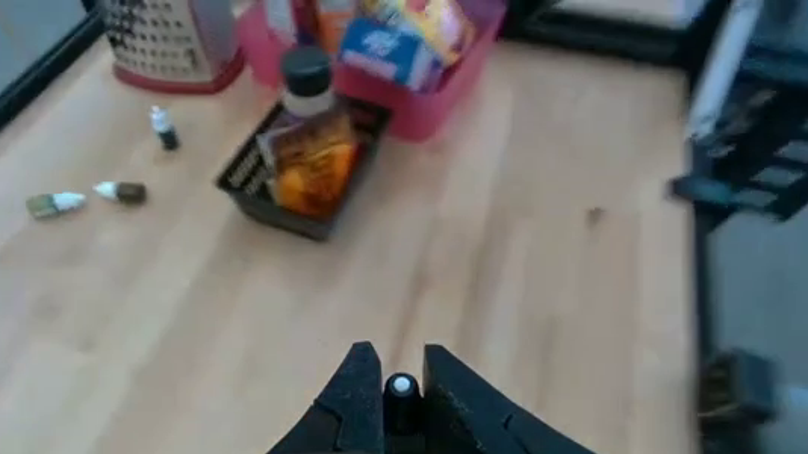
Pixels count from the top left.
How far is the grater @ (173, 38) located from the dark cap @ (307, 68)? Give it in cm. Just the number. 20.8
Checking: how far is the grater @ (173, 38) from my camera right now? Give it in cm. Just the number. 52.3
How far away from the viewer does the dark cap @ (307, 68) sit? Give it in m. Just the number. 0.412
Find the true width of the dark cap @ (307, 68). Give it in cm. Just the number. 4.1
